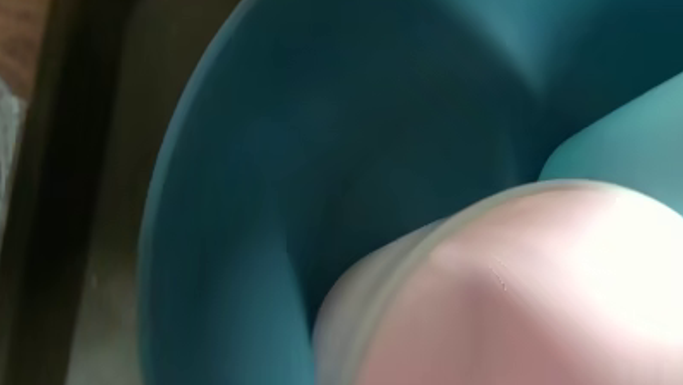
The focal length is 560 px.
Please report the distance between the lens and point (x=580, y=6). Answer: about 16.4 cm
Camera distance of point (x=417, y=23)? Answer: about 16.0 cm
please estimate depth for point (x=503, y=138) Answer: about 17.7 cm
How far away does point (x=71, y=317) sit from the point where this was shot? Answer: about 14.7 cm
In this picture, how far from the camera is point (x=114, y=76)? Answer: about 15.7 cm
